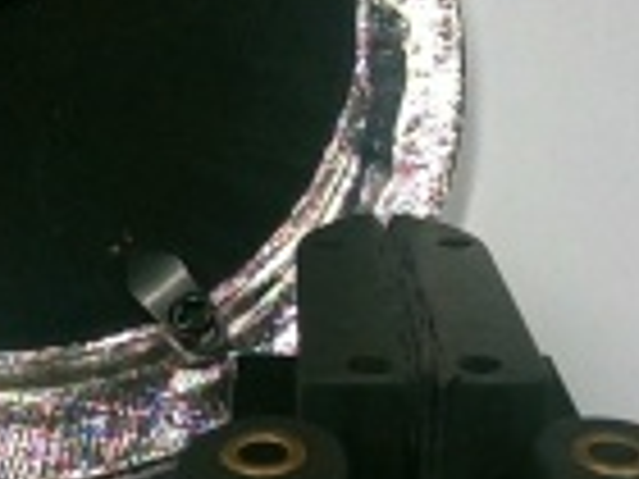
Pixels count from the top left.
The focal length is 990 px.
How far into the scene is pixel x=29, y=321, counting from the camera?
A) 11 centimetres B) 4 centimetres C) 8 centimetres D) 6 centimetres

A) 11 centimetres

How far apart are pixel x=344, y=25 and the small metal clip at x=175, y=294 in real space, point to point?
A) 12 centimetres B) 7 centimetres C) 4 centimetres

C) 4 centimetres

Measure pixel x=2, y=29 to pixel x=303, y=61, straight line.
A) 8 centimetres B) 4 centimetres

B) 4 centimetres

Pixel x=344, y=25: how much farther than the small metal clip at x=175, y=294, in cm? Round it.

2 centimetres.

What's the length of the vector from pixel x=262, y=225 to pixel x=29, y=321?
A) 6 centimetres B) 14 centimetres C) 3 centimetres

C) 3 centimetres

